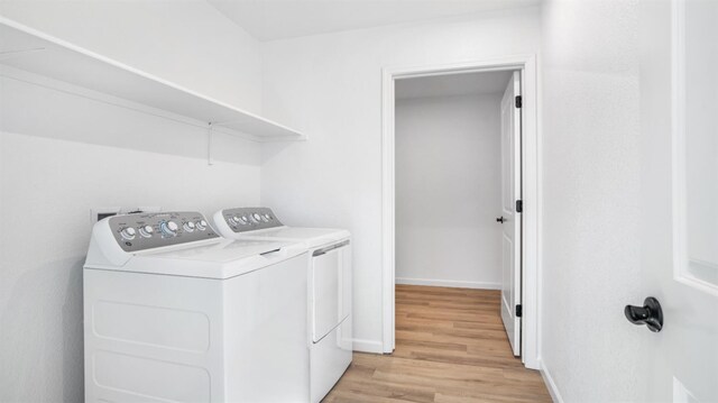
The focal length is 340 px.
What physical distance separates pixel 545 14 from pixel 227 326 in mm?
2360

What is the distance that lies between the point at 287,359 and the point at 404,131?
3.31 meters

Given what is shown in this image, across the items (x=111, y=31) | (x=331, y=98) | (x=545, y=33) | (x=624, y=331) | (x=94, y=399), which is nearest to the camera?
(x=624, y=331)

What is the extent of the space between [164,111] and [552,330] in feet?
8.05

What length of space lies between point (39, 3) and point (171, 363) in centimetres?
142

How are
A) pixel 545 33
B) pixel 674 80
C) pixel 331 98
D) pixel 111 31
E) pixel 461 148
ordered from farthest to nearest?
1. pixel 461 148
2. pixel 331 98
3. pixel 545 33
4. pixel 111 31
5. pixel 674 80

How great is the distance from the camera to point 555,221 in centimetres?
187

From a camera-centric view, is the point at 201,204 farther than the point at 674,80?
Yes

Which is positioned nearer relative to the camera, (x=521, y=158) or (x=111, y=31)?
(x=111, y=31)

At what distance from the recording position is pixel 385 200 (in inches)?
94.7

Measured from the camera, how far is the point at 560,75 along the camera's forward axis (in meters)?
1.76

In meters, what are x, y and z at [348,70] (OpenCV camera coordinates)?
(-0.08, -0.96, 2.48)

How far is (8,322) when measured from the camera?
1.19m

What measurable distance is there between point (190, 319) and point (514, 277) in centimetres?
202

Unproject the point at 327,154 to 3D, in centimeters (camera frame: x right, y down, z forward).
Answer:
(-24, -35, 254)

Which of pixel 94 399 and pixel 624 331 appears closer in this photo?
pixel 624 331

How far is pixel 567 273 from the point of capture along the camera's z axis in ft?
5.53

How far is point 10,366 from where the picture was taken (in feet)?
3.93

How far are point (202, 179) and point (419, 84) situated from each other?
2.52 meters

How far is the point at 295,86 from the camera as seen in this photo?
261 centimetres

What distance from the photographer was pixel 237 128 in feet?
7.56

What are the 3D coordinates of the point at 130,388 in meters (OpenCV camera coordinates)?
(-0.84, 0.69, 1.25)

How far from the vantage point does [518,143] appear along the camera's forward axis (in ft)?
7.50
